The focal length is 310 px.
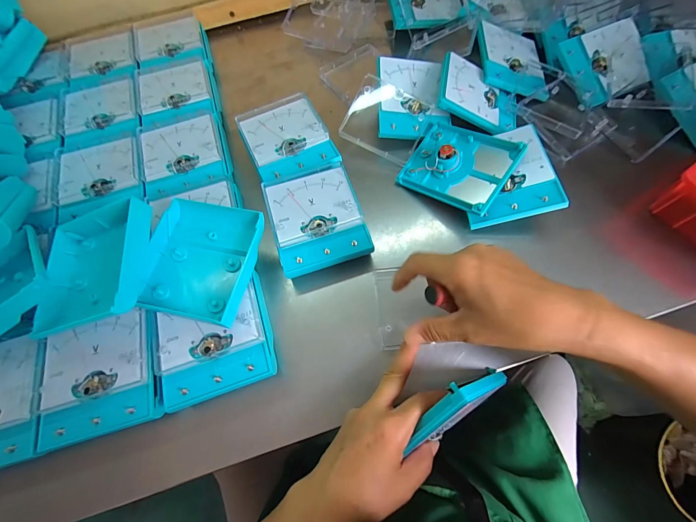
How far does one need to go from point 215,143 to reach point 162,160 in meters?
0.068

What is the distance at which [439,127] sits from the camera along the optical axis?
0.396m

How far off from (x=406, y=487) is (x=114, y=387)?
0.267 m

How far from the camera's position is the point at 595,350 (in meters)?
0.194

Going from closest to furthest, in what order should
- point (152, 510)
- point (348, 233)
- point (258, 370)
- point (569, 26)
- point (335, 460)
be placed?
point (335, 460)
point (258, 370)
point (348, 233)
point (569, 26)
point (152, 510)

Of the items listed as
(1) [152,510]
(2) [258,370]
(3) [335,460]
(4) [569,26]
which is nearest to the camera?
(3) [335,460]

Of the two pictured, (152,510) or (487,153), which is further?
(152,510)

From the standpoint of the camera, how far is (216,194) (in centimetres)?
36.0

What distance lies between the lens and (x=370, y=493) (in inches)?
8.91

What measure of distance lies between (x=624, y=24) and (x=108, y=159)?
0.697m

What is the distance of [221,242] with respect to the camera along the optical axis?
32.2cm

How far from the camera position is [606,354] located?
0.192 metres

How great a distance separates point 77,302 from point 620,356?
44.0cm

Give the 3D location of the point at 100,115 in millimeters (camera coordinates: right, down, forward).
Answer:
(-329, -194, 415)

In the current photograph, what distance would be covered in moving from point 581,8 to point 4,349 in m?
0.795

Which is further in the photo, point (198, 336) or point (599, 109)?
point (599, 109)

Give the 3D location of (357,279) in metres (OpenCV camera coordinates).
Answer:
(0.010, 0.020, 0.347)

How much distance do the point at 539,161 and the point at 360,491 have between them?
0.366 meters

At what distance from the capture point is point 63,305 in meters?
0.297

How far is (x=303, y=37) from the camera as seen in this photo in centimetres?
50.0

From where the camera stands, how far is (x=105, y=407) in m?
0.278

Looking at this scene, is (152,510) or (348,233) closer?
(348,233)

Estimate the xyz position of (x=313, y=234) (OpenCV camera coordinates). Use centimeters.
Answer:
(-3.7, -2.9, 33.6)
